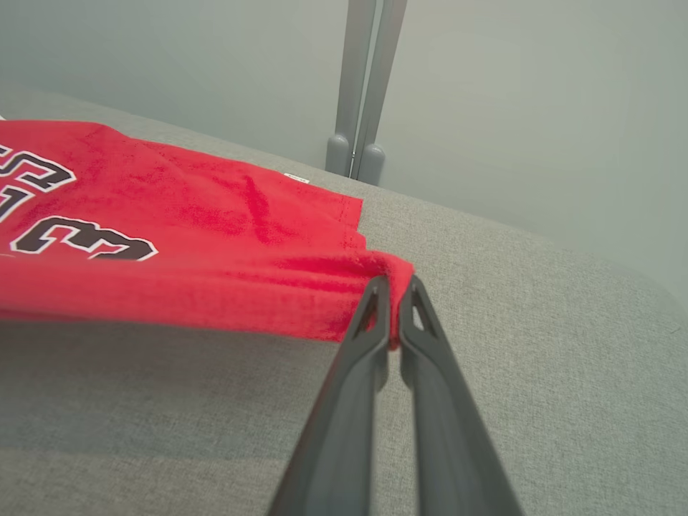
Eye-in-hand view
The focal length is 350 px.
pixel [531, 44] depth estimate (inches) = 17.9
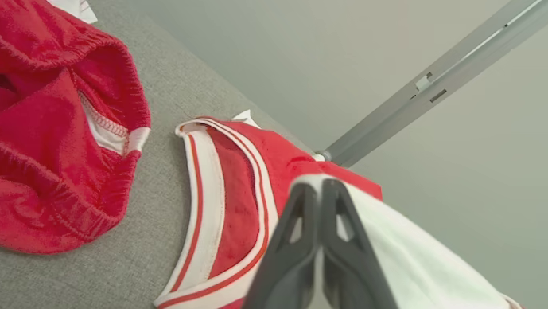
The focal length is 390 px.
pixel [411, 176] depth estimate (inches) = 33.0
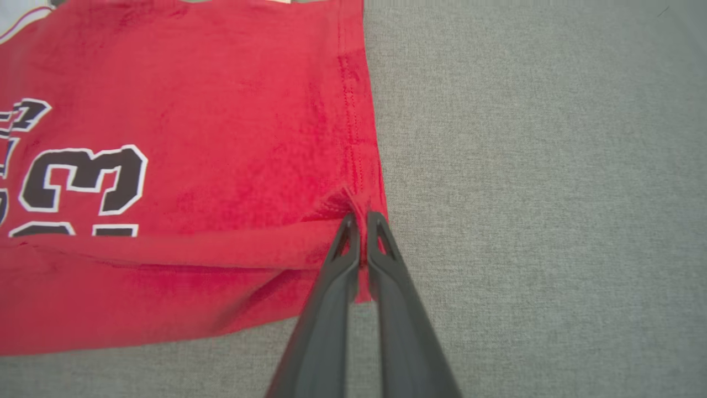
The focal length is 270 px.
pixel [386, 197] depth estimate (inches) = 6.6
